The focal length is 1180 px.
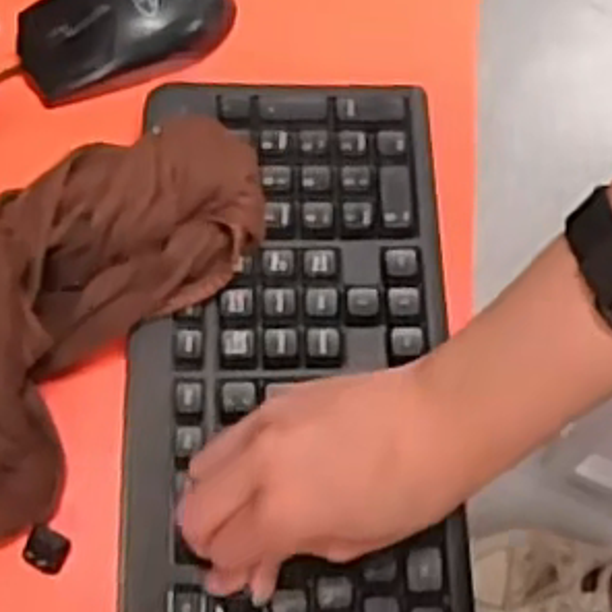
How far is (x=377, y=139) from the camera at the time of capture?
0.574 meters

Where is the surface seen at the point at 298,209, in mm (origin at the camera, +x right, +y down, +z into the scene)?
(-3, -46, 558)

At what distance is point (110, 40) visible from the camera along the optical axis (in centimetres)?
59.1

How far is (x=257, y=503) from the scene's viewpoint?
432 mm

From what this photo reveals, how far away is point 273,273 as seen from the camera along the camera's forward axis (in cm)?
54.5

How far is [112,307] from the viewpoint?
20.46 inches

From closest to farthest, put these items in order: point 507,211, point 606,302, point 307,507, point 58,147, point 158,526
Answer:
point 606,302, point 307,507, point 158,526, point 58,147, point 507,211

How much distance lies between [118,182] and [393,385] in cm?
16.1

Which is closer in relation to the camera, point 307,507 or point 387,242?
point 307,507

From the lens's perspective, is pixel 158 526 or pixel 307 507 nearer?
pixel 307 507

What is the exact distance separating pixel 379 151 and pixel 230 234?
0.095m

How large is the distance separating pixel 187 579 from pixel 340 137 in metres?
0.215

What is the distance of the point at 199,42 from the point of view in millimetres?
606

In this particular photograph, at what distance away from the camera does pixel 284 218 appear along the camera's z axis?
21.90 inches

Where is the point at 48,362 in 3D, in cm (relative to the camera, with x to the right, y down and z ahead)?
(-10.9, 2.3, 51.2)

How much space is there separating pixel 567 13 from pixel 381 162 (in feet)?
3.684

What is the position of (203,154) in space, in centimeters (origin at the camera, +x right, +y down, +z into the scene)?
(-4.6, -6.8, 52.7)

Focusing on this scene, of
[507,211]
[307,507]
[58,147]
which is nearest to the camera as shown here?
[307,507]

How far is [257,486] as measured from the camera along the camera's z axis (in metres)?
0.432

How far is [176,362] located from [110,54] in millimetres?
173

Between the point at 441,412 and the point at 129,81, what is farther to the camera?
the point at 129,81

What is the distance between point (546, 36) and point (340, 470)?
1.284m

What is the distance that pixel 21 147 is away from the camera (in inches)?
23.30
